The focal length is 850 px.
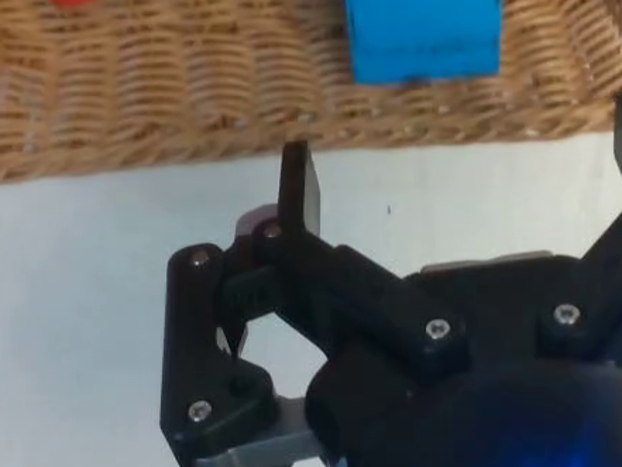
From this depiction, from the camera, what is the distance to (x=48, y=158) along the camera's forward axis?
0.323 metres

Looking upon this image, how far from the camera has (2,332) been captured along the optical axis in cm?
46.0

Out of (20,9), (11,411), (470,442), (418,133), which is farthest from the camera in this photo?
(11,411)

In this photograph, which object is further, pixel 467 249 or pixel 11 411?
pixel 11 411

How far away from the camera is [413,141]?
31.0cm

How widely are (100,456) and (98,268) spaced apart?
15.0 centimetres

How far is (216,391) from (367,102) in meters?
0.184

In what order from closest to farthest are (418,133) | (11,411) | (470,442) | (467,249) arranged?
(470,442)
(418,133)
(467,249)
(11,411)

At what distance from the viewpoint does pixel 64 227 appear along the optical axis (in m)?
0.416

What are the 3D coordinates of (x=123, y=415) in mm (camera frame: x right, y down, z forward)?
(-108, 105, 500)

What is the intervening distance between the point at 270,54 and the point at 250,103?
0.081ft

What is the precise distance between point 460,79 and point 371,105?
0.114ft

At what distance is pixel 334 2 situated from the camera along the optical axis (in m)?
0.328

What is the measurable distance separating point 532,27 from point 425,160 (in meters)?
0.085

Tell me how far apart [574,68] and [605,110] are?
0.83 inches

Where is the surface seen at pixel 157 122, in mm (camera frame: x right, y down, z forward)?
(-57, -41, 320)

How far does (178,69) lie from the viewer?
33.2 cm

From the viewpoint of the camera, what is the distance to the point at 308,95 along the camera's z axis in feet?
1.042

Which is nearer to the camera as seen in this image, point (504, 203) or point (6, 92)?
point (6, 92)

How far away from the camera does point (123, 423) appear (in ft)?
1.655

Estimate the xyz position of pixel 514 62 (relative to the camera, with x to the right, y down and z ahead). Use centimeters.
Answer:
(7.5, -6.3, 31.8)

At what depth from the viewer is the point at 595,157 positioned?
15.16 inches

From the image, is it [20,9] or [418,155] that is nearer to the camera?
[20,9]
